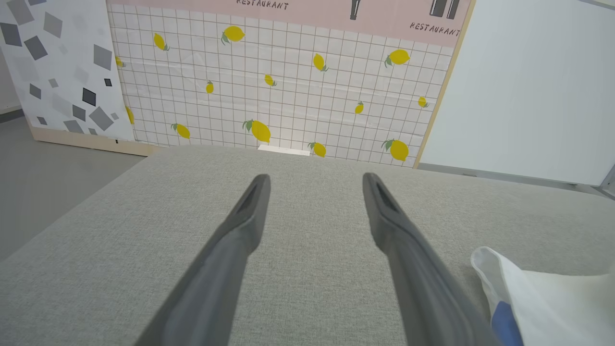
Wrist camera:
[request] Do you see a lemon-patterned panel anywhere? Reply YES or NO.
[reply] YES.
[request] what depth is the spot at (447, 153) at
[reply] About 115.6 cm from the camera.
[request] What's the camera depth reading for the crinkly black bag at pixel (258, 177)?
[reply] This image doesn't seem to have a crinkly black bag in it.
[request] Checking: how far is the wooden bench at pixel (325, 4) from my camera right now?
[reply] I can't answer that: there isn't a wooden bench in the photo.
